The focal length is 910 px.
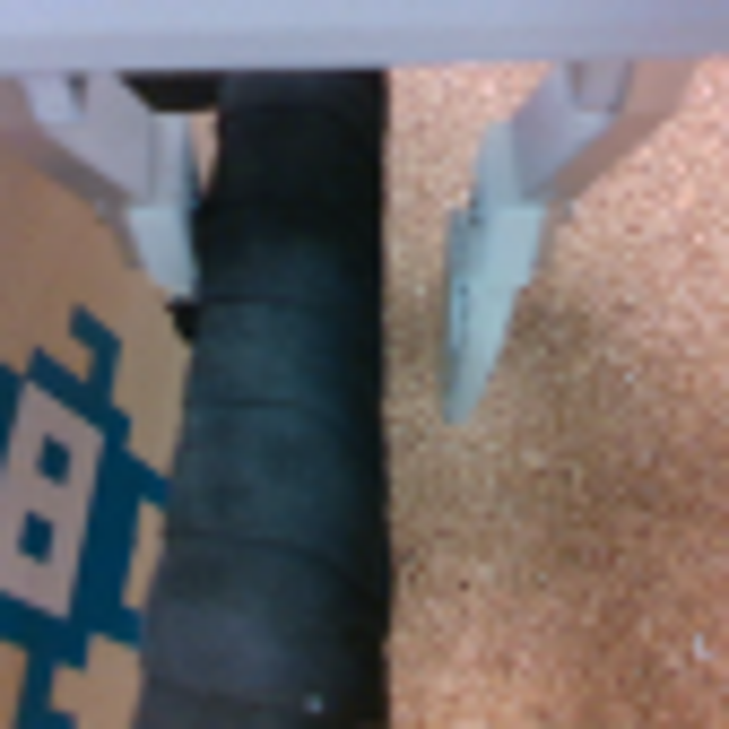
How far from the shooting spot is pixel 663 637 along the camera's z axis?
0.757ft

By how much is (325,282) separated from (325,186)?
1.9 centimetres

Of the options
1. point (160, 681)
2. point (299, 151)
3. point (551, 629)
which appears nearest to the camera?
point (160, 681)

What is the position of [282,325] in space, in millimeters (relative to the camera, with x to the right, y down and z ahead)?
(-14, -6, 142)

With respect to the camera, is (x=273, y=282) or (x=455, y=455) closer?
(x=273, y=282)

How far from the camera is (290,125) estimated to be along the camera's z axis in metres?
0.160

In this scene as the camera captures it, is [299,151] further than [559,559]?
No

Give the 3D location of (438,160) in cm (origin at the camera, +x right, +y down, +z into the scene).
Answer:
(2.4, -7.5, 33.3)

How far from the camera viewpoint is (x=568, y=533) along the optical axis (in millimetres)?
253

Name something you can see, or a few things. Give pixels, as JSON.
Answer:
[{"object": "dark strip", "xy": [282, 455]}]

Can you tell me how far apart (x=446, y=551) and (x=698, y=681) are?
0.241 ft

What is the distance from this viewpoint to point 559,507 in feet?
0.844

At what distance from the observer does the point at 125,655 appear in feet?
0.661

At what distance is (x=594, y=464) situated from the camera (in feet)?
0.852

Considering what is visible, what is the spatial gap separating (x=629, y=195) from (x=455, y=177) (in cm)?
6.2

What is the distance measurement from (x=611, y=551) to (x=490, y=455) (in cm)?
4.6

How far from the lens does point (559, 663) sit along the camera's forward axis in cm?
23.7

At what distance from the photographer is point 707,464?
0.248 metres
